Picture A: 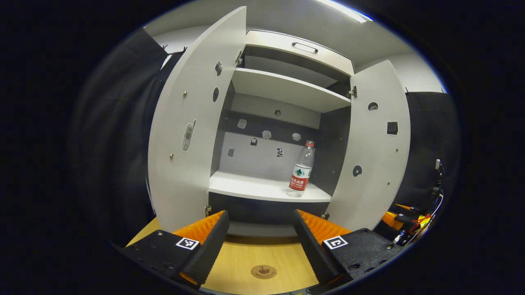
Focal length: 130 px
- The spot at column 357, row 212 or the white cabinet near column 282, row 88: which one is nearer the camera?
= spot at column 357, row 212
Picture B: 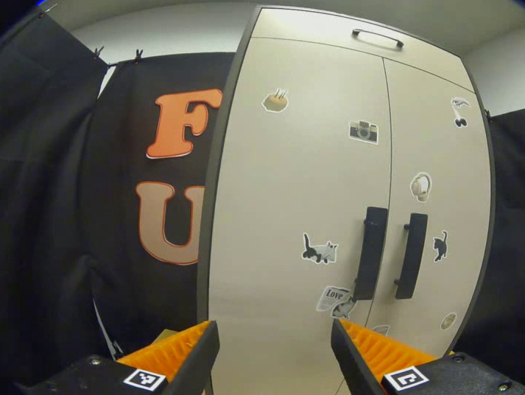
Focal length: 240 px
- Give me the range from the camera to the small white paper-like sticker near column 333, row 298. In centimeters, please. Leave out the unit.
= 30.9
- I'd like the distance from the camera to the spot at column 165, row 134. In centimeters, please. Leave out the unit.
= 80.2
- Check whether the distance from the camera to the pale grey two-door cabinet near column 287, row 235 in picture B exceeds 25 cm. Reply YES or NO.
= YES.
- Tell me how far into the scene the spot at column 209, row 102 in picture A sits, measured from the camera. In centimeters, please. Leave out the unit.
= 24.4
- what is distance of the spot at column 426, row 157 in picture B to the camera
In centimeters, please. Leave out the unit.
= 32.5
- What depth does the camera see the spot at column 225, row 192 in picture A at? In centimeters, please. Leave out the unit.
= 37.1
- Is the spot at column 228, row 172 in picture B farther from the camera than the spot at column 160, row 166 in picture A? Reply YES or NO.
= YES.
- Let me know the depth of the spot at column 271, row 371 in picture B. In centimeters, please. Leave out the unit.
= 29.9
